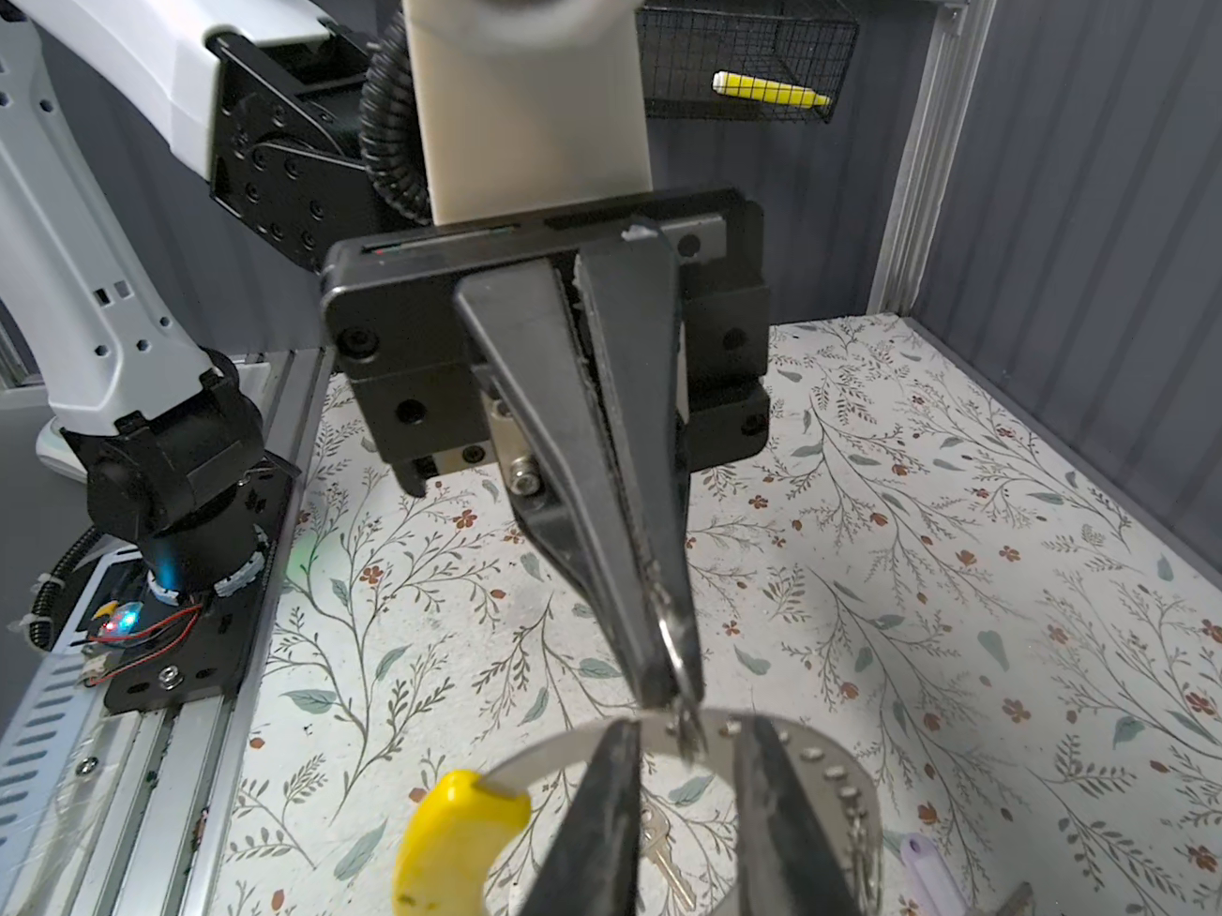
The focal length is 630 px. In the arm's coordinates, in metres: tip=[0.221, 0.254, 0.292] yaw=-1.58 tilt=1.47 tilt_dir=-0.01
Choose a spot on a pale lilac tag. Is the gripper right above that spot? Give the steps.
Pale lilac tag: pixel (935, 893)
Where the gripper would land: (685, 754)
Offset right in the image ~ 0.158 m
Offset up in the image ~ 0.094 m (measured in the arm's xy plane; from this camera angle, the point appears below the landing spot)
Image right, in the arm's axes = (cos(yaw), sin(yaw)) = (cos(-1.58), sin(-1.58)) = (-0.009, -1.000)
Image up, in the arm's axes = (-sin(yaw), cos(yaw)) = (1.000, -0.009)
Move = offset right * image right + offset up * image up = 0.158 * (-0.009, -1.000) + 0.094 * (1.000, -0.009) = (0.093, -0.159) m
New position = tip + move = (0.221, 0.254) + (0.093, -0.159) = (0.314, 0.095) m
Distance to move = sqrt(0.093**2 + (-0.159)**2) = 0.184 m
Lined up (within 0.02 m)? 0.184 >= 0.02, so no
